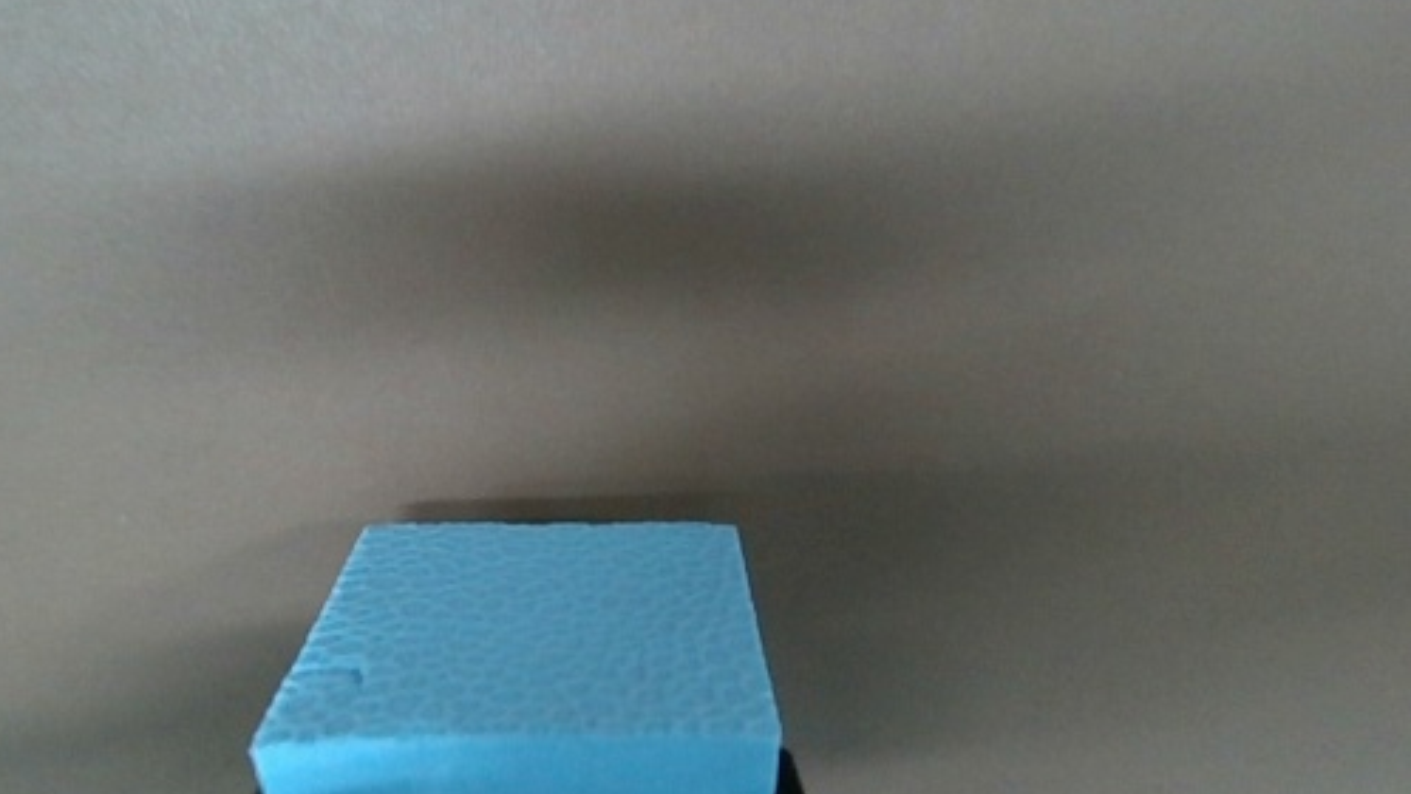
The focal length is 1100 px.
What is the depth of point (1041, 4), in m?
0.17
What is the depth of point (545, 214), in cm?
17.0
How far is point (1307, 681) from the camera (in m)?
0.21
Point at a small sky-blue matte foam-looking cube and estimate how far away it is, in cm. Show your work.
Location: (519, 741)
Opposite edges: (262, 788), (772, 788)
Size in the image = 772 - 262 = 510 px
Actual size ≈ 5.7 cm
Depth = focal length * actual size / size in the image = 1100 * 5.7 / 510 = 12.3 cm
